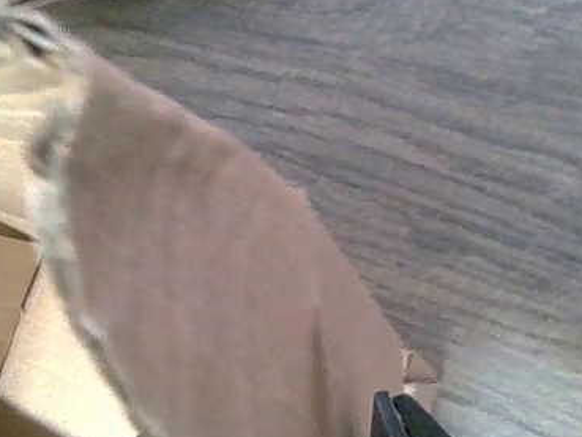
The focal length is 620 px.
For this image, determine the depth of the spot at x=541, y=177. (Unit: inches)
8.1
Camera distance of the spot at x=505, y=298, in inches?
7.9
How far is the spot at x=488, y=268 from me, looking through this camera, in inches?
8.1
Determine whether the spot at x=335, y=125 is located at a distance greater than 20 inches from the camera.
No.
